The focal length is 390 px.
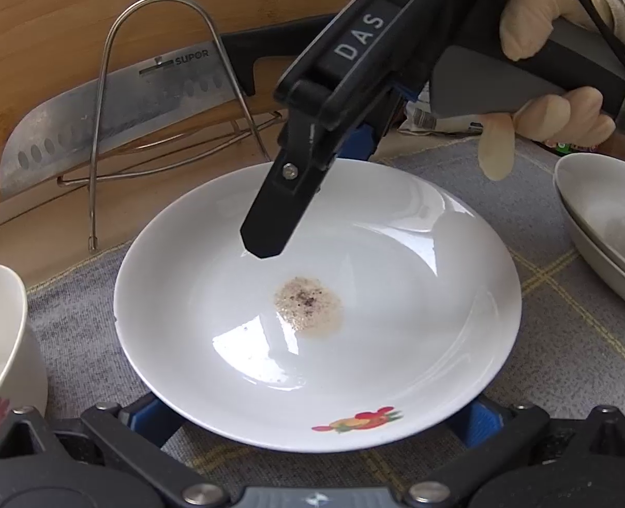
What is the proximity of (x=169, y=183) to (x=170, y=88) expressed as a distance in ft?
0.289

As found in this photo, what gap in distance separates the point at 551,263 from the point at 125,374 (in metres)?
0.246

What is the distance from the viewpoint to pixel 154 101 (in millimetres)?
218

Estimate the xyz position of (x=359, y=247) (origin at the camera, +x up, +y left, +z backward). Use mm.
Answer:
(3, -25, -205)

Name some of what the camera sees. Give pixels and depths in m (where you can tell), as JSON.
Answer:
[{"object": "grey checked cloth", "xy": [579, 355], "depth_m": 0.156}, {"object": "wooden cutting board", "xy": [61, 18], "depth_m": 0.178}, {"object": "cleaver", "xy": [113, 112], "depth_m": 0.207}, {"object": "white plate", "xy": [372, 303], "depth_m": 0.175}, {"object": "wire rack", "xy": [103, 71]}]

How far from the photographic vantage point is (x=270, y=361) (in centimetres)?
15.0

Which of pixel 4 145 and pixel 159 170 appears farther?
pixel 159 170

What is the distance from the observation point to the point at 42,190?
281 millimetres

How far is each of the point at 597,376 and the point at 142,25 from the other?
332 mm

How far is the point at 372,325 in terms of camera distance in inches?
6.50

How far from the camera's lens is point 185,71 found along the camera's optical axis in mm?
219

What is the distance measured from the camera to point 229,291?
177 mm

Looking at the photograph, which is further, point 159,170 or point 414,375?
point 159,170

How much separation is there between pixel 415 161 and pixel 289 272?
17.5 cm

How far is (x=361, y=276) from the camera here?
0.188 metres

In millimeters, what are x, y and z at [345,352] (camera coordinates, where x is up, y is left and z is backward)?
(-41, -14, -156)

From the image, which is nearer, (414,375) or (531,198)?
(414,375)

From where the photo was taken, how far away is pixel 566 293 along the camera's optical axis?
18.8 centimetres
